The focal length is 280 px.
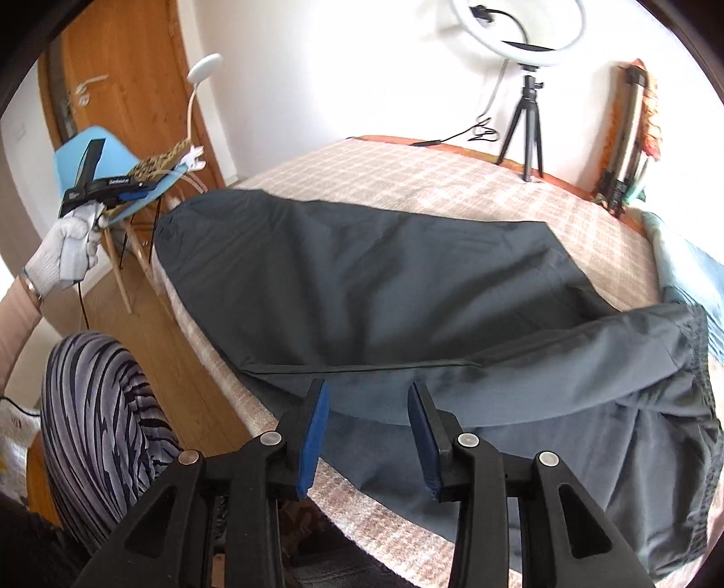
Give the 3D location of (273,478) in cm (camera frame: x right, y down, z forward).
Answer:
(-2.5, 4.4, 6.3)

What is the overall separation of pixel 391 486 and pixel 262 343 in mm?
136

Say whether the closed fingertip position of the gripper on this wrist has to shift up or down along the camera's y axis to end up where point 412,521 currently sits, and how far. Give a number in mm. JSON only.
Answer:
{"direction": "down", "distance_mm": 74}

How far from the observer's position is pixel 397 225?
0.904 ft

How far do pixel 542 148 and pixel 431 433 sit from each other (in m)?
0.608

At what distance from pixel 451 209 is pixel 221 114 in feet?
5.649

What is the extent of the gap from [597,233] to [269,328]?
1.318 feet

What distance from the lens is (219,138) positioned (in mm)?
1330

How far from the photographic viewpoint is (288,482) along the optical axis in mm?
62

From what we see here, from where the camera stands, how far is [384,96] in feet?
1.925

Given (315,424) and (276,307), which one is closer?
(315,424)

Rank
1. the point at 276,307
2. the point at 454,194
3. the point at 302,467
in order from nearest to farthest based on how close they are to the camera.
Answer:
1. the point at 302,467
2. the point at 276,307
3. the point at 454,194

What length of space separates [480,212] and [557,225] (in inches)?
4.11

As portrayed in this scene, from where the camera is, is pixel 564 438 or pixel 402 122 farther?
pixel 402 122

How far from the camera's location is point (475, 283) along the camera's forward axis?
0.211m

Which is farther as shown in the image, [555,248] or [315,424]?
[555,248]

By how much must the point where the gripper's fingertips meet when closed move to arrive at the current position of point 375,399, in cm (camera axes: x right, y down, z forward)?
(0.5, 1.1, 2.2)

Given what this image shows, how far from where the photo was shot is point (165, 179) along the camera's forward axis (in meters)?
0.596

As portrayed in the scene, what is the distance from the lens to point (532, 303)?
191 mm

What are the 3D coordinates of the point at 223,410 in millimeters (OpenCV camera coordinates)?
(-369, 252, 627)

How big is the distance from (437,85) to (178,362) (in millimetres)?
1060

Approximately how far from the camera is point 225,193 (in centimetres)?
43.5

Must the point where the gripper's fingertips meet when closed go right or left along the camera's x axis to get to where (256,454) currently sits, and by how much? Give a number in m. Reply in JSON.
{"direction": "left", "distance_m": 0.032}

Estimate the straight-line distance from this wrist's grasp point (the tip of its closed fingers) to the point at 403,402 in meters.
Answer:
0.030

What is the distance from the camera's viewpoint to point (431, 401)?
0.095 metres

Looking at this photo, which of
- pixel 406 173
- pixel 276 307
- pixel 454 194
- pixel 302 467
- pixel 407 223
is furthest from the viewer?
pixel 406 173

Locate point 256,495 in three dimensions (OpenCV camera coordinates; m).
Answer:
(-0.026, 0.044, 0.053)
